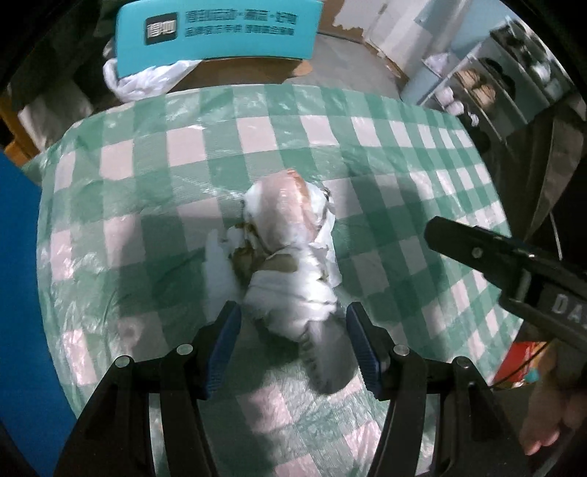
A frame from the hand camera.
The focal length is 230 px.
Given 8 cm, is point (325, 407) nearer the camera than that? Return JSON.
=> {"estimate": false}
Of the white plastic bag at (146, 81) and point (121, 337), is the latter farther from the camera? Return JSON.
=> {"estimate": false}
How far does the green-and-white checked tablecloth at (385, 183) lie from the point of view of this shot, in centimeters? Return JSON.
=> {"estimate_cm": 20.9}
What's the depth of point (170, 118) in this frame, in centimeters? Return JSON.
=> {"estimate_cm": 14.4}
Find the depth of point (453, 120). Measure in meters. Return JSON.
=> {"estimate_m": 0.279}
